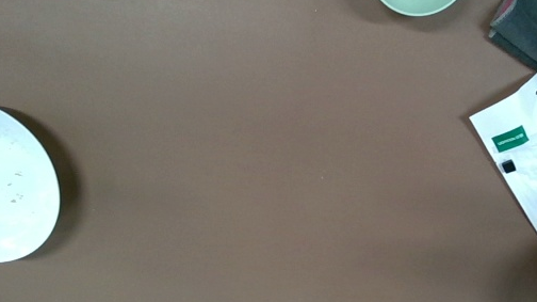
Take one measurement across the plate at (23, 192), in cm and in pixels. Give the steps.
Real span ≈ 18.1 cm
Edges: (23, 126), (23, 256)
Span in pixels = 256 − 126 = 130 px
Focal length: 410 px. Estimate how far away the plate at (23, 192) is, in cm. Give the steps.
Depth = focal length × real span ÷ span in pixels = 410 × 18.1 ÷ 130 = 57.1 cm
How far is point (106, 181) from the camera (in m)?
0.57
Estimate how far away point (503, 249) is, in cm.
58.3
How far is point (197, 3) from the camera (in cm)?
51.4
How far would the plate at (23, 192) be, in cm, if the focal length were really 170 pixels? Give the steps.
Depth = focal length × real span ÷ span in pixels = 170 × 18.1 ÷ 130 = 23.7 cm
